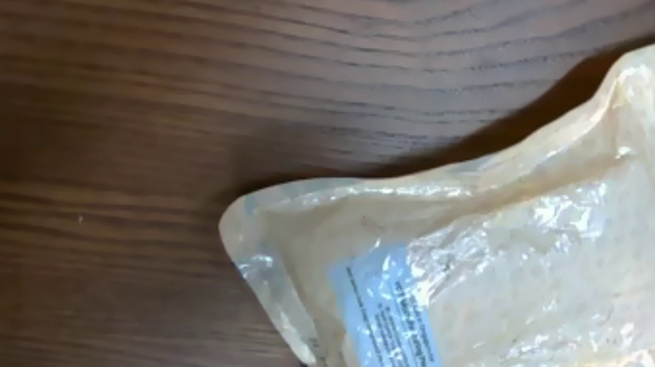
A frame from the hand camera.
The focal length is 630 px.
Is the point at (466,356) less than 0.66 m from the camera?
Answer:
yes
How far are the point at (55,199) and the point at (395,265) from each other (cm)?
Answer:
14.9 cm
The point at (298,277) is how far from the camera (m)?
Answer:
0.257 m
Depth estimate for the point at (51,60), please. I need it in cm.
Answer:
27.0 cm
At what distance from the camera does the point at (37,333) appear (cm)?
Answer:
28.7 cm
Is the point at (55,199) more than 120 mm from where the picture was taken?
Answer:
yes
